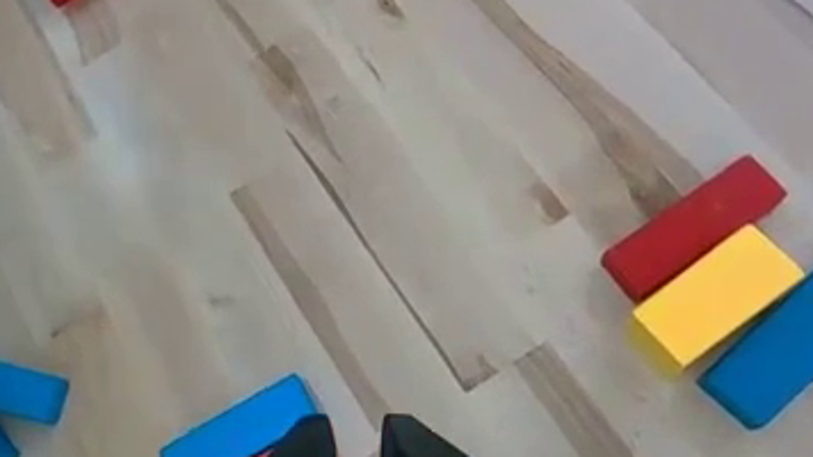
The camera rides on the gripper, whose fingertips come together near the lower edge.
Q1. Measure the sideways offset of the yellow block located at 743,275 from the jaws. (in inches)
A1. I'd say 6.5 in to the right.

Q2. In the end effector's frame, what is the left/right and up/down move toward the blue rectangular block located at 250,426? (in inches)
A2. Move 1.4 in to the left and 4.3 in down.

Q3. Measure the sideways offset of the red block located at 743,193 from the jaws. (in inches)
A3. I'd say 7.1 in to the right.

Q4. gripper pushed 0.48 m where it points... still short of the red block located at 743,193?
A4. No.

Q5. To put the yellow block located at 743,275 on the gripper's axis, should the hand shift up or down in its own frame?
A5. In the gripper's frame, the vertical direction toward the yellow block located at 743,275 is down.

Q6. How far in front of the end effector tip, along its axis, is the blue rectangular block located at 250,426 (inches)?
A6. About 8.2 in.

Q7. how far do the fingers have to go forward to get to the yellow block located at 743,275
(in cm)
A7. 18.7 cm in the pointing direction.

